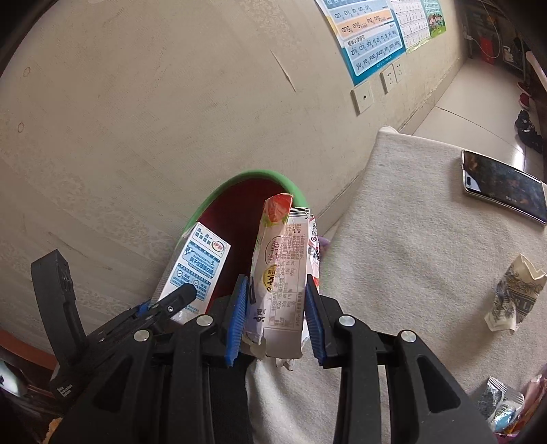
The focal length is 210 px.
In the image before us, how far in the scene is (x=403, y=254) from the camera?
0.190m

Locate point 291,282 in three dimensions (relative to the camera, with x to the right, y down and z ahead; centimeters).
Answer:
(0.9, 2.8, 11.1)

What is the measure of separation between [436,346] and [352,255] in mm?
139

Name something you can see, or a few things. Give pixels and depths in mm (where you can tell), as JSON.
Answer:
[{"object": "white cloth", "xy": [411, 246], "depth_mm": 189}, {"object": "crumpled paper cup", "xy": [516, 293]}, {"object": "phone", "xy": [503, 188]}, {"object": "flattened pink strawberry carton", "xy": [283, 270], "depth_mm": 115}]

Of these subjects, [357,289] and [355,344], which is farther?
[357,289]

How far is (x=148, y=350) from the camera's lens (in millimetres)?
60

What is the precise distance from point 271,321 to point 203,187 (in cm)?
38.1

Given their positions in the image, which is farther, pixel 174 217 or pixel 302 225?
pixel 174 217

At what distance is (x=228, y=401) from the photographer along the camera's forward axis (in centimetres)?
17.8

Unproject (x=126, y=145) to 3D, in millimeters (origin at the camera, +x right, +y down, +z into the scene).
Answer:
(-263, -152, 285)

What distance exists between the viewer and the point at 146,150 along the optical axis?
1.029 feet

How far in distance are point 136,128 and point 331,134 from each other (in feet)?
1.582

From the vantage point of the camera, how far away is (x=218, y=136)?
1.243ft

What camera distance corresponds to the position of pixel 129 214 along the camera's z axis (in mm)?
358

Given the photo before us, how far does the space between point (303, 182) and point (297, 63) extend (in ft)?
1.063

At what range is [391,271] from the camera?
0.623ft

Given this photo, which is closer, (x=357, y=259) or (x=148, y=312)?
(x=148, y=312)

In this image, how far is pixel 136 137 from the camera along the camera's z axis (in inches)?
11.36
